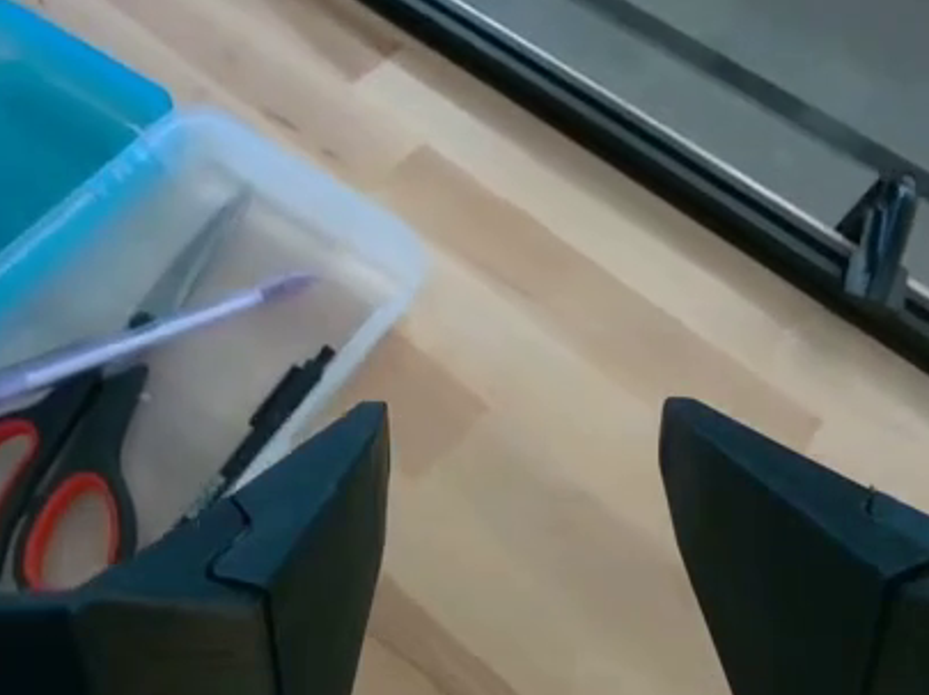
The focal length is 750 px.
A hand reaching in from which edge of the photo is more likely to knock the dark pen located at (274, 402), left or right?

left

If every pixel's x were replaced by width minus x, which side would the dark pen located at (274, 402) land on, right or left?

right

